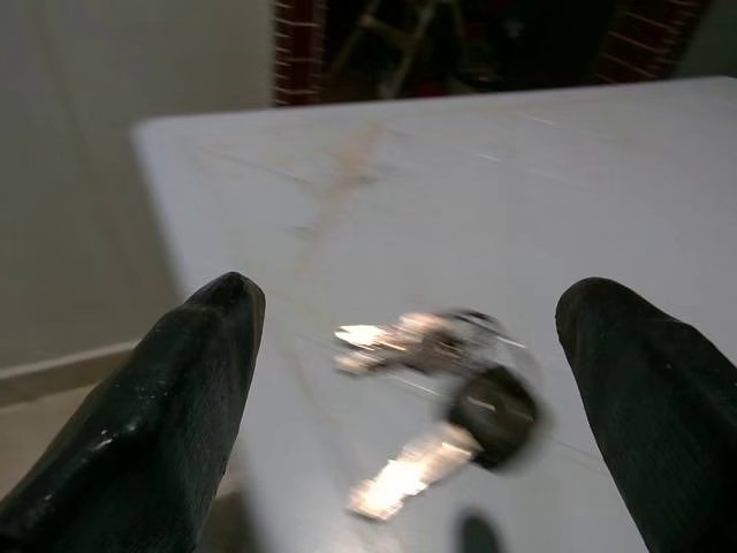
I'd like the distance from the camera to the surface at (422, 279). Report lengths in inches. Just the number.
Answer:
9.0
Tell me if the surface at (108, 325) is farther away than the surface at (484, 191). Write 1 for yes and 0 for no.
Answer:
1
Based on this photo, what's the distance between the surface at (108, 325) and the surface at (302, 258), in inches? Just the number.
Answer:
31.6
What's the 3D distance the surface at (310, 252) to the surface at (425, 302), in inches? Just the number.
Answer:
2.5
Could you estimate how far the surface at (425, 302) is from the camera, in inches? Just the number.
Answer:
8.4
which is deeper the surface at (396, 383) or the surface at (310, 252)
Answer:
surface at (310, 252)
